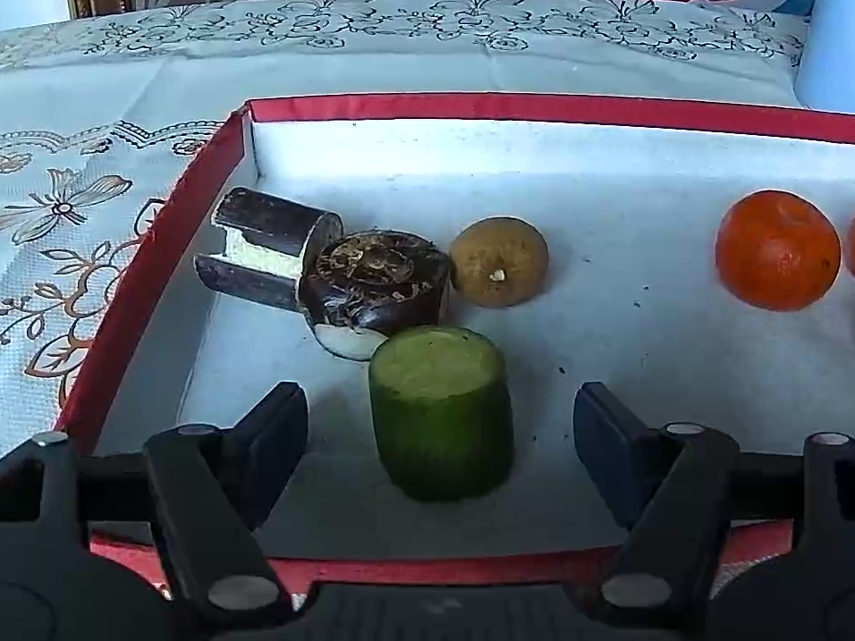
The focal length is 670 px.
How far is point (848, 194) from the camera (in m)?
0.272
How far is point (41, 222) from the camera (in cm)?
24.6
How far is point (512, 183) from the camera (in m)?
0.270
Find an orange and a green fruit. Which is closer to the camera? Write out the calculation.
Orange: pixel (778, 251), depth ≈ 19.4 cm
Green fruit: pixel (440, 400), depth ≈ 14.1 cm
Depths: 14.1 < 19.4
Closer: green fruit
